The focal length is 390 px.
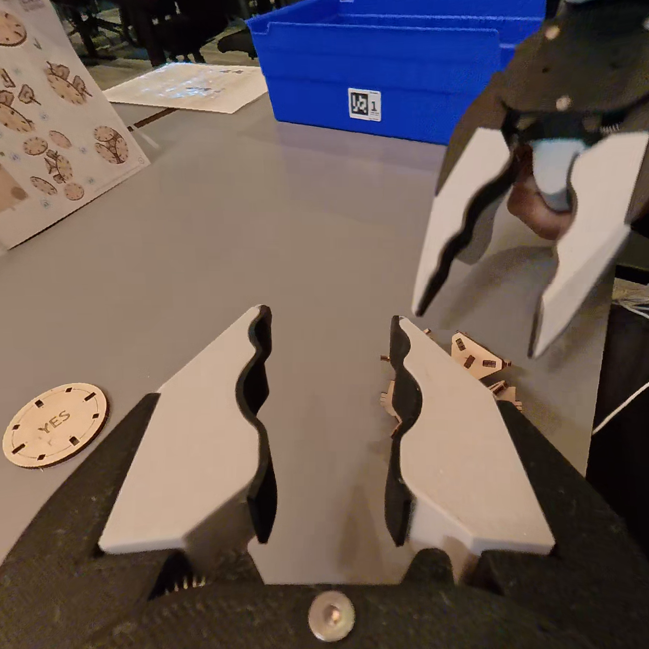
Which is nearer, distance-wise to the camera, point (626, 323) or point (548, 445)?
point (548, 445)

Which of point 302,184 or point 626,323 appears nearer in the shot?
point 626,323

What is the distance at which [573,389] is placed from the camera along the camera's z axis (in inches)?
8.02

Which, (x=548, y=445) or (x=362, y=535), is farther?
(x=362, y=535)

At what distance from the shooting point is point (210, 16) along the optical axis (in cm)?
243.3

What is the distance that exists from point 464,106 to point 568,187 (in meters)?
0.276

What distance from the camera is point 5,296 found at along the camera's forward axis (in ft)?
1.010

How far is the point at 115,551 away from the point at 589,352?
0.250 meters

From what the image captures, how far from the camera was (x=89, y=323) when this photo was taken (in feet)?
0.912

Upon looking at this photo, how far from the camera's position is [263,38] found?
1.511ft

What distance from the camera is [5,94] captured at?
36.1cm

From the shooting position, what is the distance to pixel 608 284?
0.259m

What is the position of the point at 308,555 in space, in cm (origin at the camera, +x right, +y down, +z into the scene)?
(-0.6, 10.0, 15.8)

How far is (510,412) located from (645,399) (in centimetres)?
16.8

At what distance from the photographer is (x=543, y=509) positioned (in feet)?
0.210

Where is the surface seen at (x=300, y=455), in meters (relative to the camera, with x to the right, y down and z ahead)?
(-0.011, 0.068, 0.191)

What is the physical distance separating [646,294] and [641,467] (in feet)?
0.716
